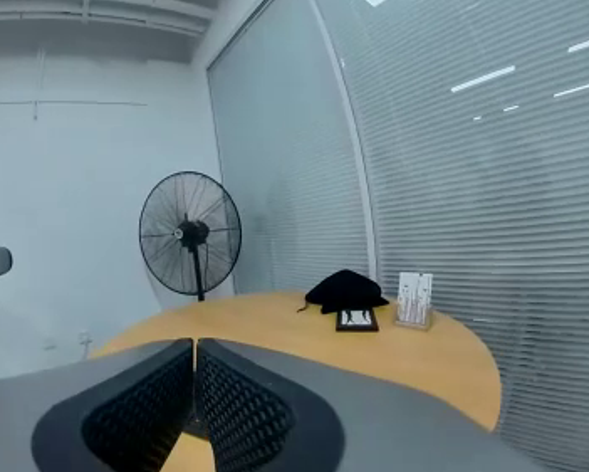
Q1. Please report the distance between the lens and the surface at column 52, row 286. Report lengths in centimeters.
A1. 112.2

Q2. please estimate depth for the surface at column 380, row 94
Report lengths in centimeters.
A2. 95.1

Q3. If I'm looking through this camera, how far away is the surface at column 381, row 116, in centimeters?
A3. 96.7

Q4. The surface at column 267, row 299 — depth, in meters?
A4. 1.049

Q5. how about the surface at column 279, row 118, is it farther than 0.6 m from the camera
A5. yes

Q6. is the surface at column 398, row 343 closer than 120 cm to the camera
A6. yes

